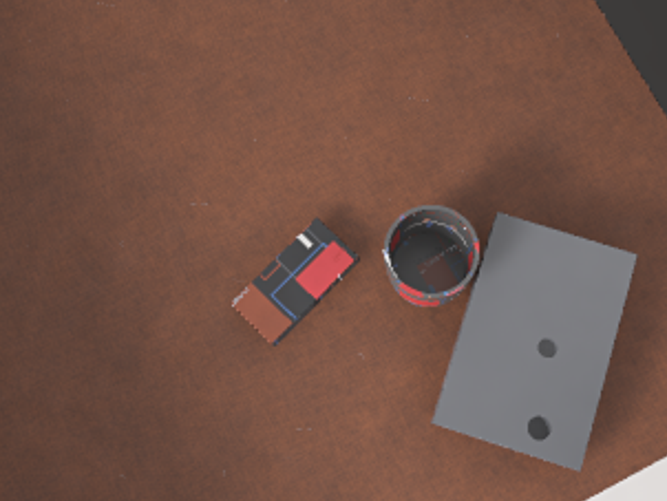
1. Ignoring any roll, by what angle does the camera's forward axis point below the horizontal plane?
76°
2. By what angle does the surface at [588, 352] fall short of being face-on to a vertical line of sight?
0°
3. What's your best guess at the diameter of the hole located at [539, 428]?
2.2 cm
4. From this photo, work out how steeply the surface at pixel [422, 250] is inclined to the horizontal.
0°
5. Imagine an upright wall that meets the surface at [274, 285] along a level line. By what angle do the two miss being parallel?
90°
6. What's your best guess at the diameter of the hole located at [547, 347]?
1.9 cm
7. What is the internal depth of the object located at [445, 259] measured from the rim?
7.6 cm
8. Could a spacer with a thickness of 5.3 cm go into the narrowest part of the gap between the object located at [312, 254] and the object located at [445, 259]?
no
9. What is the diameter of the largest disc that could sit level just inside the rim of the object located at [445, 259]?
8.2 cm
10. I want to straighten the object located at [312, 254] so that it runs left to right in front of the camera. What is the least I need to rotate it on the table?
45°
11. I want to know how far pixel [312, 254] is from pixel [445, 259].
13.9 cm
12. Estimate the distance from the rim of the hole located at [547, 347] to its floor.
0.9 cm
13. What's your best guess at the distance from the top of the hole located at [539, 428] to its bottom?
1.7 cm
